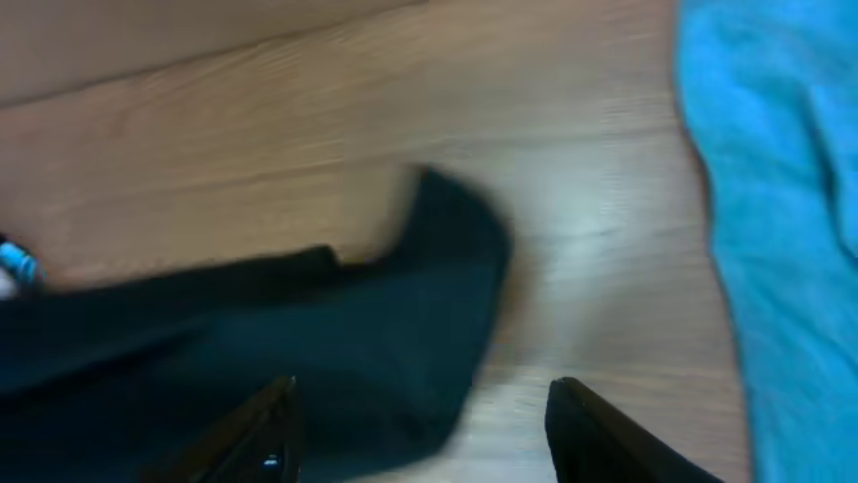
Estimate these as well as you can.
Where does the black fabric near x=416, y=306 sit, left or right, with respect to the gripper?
Left.
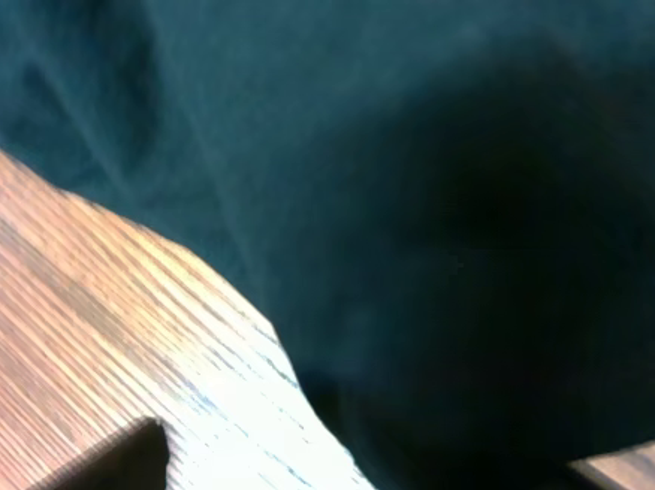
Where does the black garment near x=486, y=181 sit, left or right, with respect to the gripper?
Right.
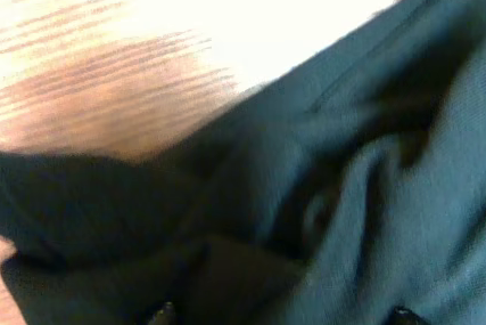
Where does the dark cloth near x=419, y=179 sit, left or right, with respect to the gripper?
Right.
